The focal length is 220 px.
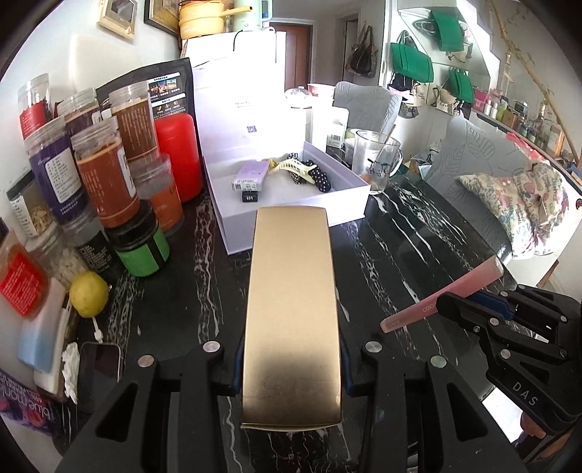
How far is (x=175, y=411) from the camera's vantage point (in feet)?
0.447

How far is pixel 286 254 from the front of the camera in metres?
0.096

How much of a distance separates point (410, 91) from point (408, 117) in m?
0.314

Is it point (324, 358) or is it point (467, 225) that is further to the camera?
point (467, 225)

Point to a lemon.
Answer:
(89, 293)

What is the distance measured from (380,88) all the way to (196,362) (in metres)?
1.009

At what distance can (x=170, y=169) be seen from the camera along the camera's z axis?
266 millimetres

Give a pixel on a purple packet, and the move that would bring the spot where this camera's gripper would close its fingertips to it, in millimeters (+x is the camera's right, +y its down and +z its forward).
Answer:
[251,177], offset (-63, -149, 223)

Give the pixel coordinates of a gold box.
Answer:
[293,313]

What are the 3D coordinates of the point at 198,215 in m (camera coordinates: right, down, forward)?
(-0.149, -0.049, 0.339)

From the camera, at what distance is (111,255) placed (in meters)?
0.221

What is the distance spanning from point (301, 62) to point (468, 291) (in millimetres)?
4119

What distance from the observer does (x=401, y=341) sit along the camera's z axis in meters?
0.198

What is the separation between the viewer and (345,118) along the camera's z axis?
540 mm

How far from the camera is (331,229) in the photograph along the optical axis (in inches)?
12.73

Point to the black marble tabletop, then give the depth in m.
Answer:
[411,251], 0.294 m

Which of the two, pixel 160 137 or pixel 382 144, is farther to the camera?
pixel 382 144

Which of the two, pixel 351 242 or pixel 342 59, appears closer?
pixel 351 242

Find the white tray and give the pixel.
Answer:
(291, 195)

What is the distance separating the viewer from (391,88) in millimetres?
1449

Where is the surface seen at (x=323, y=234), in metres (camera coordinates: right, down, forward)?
(0.015, -0.006, 0.102)

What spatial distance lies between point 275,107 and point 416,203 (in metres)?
0.375
